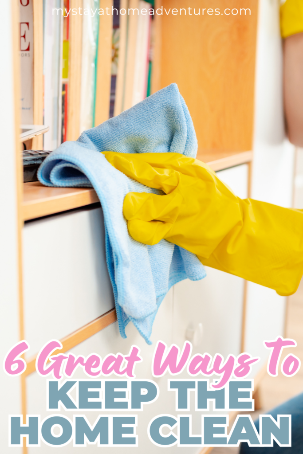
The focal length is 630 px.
the folded cloth seen at column 112, row 187 physical width: 18.5 cm
